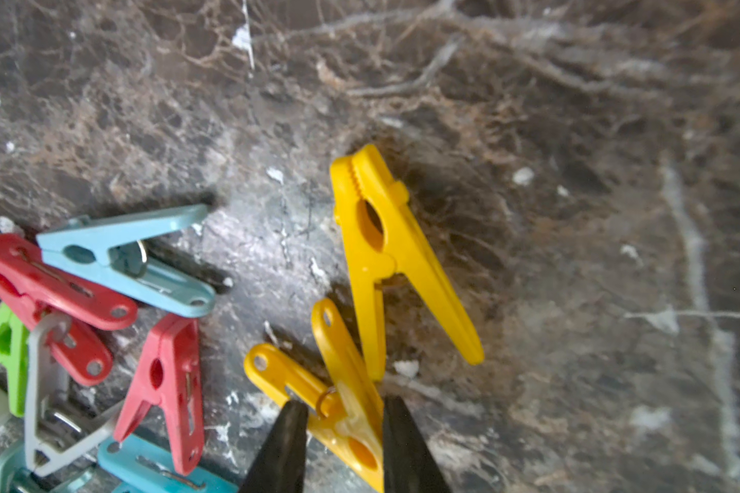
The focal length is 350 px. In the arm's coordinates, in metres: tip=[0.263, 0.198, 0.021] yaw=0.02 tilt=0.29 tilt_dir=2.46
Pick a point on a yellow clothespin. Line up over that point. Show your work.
Yellow clothespin: at (347, 427)
Where the gripper would land: (344, 418)
Error right in the picture ~ 0.001 m
Error up in the picture ~ -0.002 m
Picture right, in the arm's axes = (cos(yaw), sin(yaw)) = (cos(0.02), sin(0.02)) = (1.000, 0.020)
Picture up, in the arm's axes = (-sin(yaw), cos(yaw)) = (-0.020, 1.000)
Move = error right * picture right + error up * picture up = 0.001 * (1.000, 0.020) + (-0.002) * (-0.020, 1.000) = (0.001, -0.002) m
Target = tip + move = (0.263, 0.198) + (0.001, -0.002) = (0.264, 0.196) m
Distance to move = sqrt(0.001**2 + (-0.002)**2) = 0.002 m
Lined up before the move (within 0.02 m)? 0.002 < 0.02, so yes
